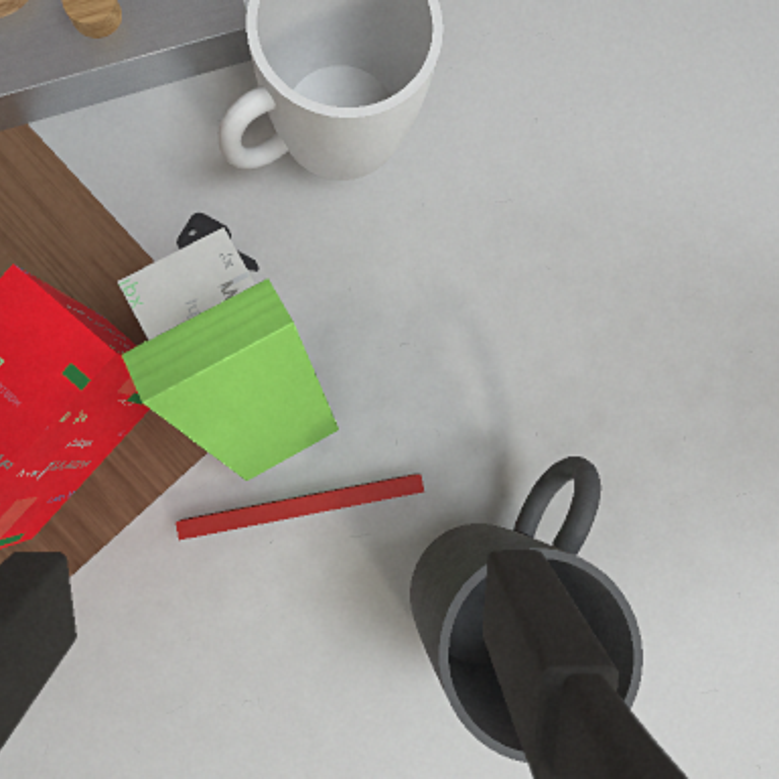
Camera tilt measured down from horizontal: 82°
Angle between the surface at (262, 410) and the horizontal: 73°
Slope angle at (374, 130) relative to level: 88°
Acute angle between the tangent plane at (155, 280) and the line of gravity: 90°
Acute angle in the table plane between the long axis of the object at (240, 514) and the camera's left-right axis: 11°
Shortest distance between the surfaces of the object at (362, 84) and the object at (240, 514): 152 mm
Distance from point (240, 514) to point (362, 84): 231 mm
